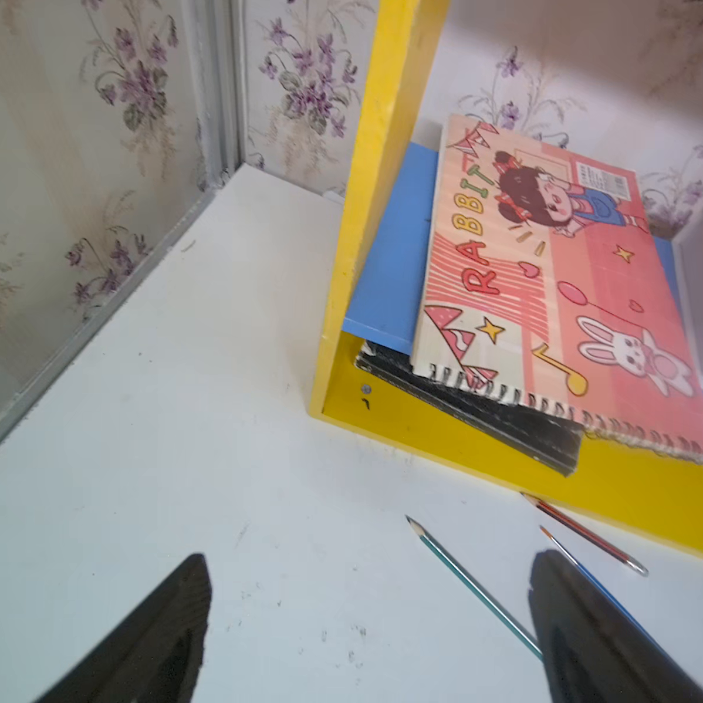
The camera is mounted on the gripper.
am i left of the teal pencil at (521,633)
Reply YES or NO.
YES
Along the gripper's forward direction, how far do the fingertips have left to the teal pencil at (521,633) (inches)? Digits only.
4.4
